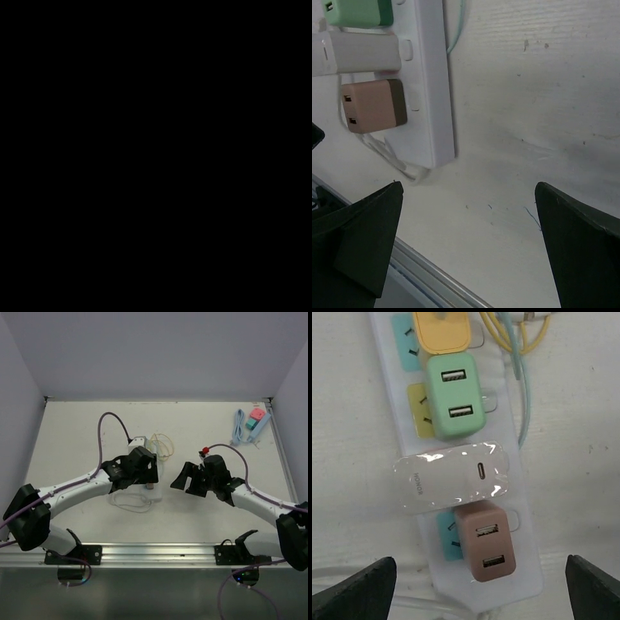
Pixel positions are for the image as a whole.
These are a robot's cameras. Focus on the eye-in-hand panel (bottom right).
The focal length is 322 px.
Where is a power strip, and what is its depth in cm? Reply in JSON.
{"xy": [529, 575], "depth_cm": 24.3}
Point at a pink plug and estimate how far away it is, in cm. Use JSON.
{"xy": [486, 543], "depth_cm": 17.9}
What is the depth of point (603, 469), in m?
0.276
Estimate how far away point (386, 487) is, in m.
0.234
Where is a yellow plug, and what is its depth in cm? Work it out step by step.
Pixel: (440, 328)
Edge pixels: (416, 332), (470, 327)
Apparent size = √((470 − 416)² + (332 − 327)²) = 54 px
True size ≈ 3.0 cm
Distance from the camera = focal length × true size / apparent size = 322 × 3.0 / 54 = 17.9 cm
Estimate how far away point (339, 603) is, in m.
0.095
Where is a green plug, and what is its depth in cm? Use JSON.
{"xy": [453, 394], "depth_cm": 18.2}
